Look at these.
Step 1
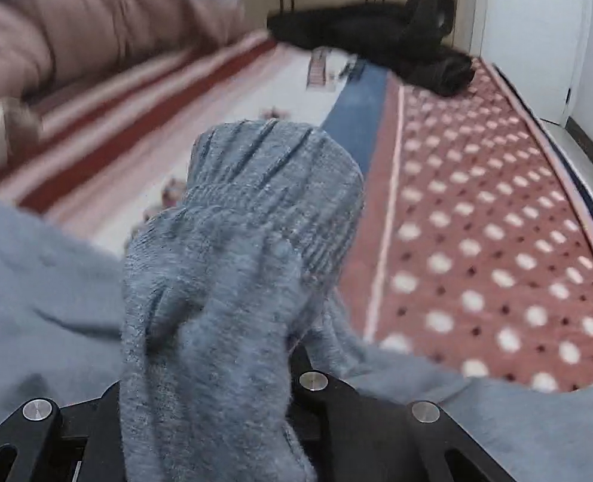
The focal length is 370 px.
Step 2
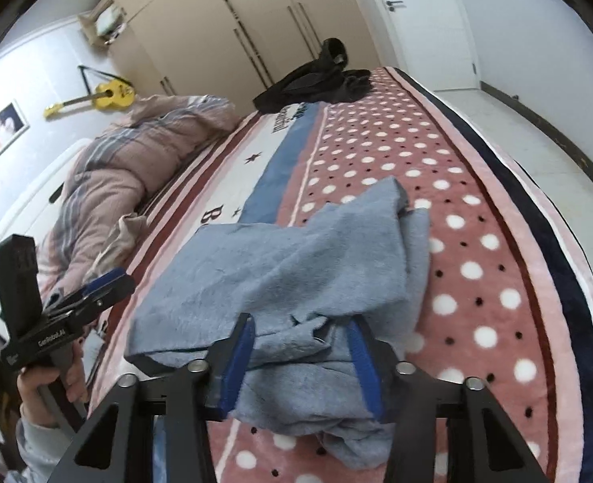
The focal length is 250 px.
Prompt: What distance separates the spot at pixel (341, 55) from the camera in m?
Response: 0.616 meters

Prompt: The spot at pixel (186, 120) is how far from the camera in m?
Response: 0.827 meters

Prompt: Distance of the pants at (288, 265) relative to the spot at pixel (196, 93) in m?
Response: 2.196 meters

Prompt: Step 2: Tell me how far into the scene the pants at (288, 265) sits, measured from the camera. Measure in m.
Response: 0.152 meters

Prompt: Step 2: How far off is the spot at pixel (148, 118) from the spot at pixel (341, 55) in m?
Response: 0.746 meters

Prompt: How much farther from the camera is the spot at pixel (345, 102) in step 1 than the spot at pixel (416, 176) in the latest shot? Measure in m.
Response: 0.272 meters

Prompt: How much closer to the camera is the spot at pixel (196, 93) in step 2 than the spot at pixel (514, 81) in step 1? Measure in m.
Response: 0.319 meters

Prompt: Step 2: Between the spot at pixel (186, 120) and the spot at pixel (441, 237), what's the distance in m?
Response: 0.972 meters

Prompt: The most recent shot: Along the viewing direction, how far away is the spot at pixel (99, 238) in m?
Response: 0.669 meters

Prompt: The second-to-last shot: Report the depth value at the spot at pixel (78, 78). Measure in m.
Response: 0.693 meters

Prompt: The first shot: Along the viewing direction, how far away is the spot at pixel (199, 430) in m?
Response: 0.064 meters

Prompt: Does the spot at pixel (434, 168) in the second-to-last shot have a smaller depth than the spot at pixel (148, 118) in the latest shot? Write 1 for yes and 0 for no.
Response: 1

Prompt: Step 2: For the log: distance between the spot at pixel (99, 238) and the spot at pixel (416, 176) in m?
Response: 0.939 meters

